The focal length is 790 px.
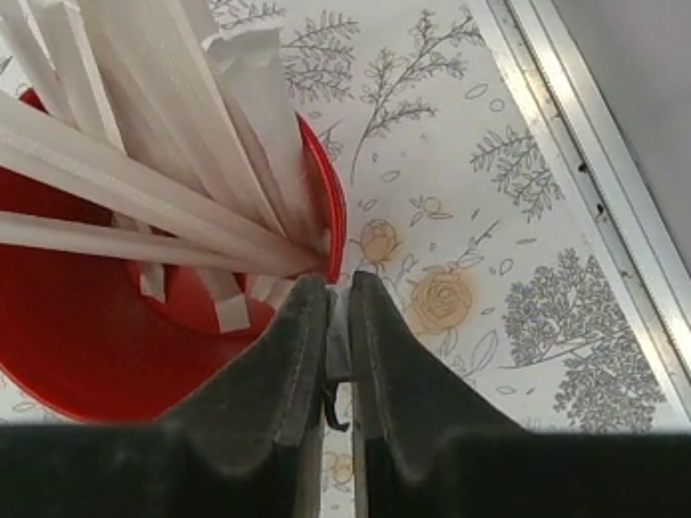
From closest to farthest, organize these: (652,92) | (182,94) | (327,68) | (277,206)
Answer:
(182,94) → (277,206) → (652,92) → (327,68)

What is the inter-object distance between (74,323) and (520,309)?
206mm

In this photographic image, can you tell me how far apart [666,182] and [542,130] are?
6.1cm

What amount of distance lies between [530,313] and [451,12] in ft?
0.473

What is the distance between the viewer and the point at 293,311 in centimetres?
12.4

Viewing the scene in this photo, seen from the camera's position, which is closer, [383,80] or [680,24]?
[680,24]

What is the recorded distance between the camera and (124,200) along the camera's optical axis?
7.14 inches

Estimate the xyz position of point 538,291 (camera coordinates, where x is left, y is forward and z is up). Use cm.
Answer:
(-8.9, 36.4, -1.5)

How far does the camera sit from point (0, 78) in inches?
14.09

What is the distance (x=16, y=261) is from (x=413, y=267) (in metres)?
0.189

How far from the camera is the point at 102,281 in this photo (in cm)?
26.5

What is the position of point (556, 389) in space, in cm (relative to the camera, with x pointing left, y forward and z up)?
(-9.8, 36.8, -6.0)

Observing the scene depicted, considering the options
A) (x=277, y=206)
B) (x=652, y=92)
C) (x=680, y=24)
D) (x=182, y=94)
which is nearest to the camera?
(x=182, y=94)

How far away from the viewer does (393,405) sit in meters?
0.087

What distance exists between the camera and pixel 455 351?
1.204ft

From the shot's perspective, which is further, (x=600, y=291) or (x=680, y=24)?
(x=600, y=291)

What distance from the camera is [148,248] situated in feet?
0.645

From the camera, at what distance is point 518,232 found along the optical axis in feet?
1.189

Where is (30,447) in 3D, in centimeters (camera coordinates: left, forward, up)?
(1.4, 3.5, -0.8)

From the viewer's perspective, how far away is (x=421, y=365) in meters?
0.100

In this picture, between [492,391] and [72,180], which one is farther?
[492,391]

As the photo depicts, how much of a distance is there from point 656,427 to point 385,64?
0.210 m

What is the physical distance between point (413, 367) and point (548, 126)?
28.9 centimetres
